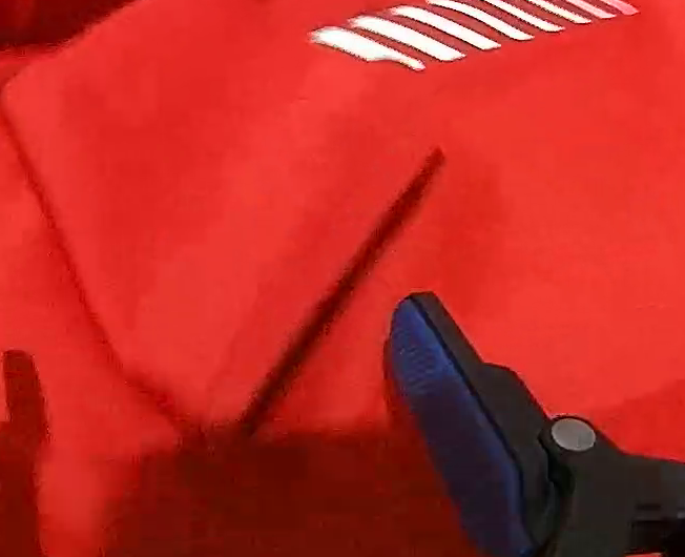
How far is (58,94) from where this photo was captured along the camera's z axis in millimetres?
153

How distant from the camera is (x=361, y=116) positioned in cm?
16.2

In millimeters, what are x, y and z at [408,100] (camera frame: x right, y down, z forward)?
(19, -47, 171)

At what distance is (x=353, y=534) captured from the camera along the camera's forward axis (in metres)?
0.135

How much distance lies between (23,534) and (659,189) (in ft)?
0.621

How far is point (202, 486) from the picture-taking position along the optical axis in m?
0.136

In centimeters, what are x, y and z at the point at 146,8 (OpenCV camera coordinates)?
(-5.3, -7.5, 16.2)

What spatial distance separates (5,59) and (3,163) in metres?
0.031

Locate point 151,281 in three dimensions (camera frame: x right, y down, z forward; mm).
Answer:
(-43, 1, 143)

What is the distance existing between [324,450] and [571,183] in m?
0.098

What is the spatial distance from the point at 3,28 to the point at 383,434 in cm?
14.7

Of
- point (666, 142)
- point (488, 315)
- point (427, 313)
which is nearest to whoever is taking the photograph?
point (427, 313)

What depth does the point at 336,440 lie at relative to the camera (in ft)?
0.468

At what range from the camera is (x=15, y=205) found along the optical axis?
6.07 inches

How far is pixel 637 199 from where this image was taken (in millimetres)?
175

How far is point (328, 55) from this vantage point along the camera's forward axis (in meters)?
0.173

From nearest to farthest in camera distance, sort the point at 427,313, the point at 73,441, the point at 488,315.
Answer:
the point at 427,313 → the point at 73,441 → the point at 488,315

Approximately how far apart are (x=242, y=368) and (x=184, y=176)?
1.95 inches

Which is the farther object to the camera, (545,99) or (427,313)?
(545,99)

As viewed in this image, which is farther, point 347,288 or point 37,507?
point 347,288

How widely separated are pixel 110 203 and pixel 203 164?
25mm

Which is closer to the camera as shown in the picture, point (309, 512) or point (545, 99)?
point (309, 512)

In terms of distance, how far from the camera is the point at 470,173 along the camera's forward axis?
171 mm
